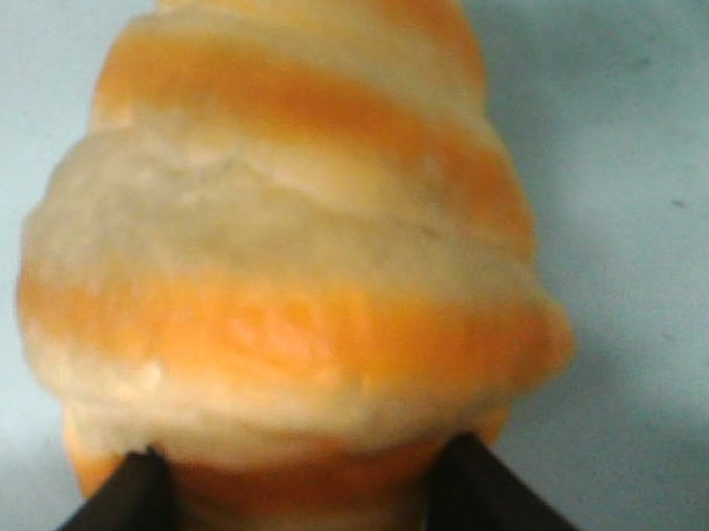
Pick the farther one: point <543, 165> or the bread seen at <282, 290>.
It's point <543, 165>.

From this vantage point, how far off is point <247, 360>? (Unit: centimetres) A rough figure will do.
It's 9 centimetres away.

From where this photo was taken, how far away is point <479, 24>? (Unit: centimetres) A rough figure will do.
15 centimetres.

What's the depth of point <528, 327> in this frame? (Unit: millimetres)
Maybe 110 millimetres.

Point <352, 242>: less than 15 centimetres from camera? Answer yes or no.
yes

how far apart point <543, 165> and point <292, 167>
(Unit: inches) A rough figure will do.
Around 3 inches.

